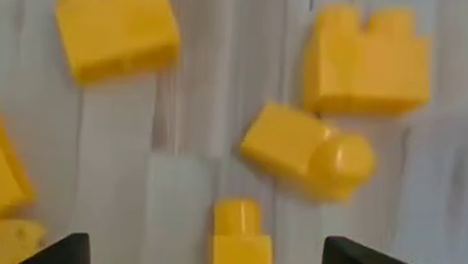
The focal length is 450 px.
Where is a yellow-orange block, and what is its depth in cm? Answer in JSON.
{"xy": [118, 28], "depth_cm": 24.9}
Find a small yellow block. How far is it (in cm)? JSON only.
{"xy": [11, 237], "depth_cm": 24.7}
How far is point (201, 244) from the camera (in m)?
0.270
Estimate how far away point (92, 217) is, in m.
0.271
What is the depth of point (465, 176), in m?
0.276
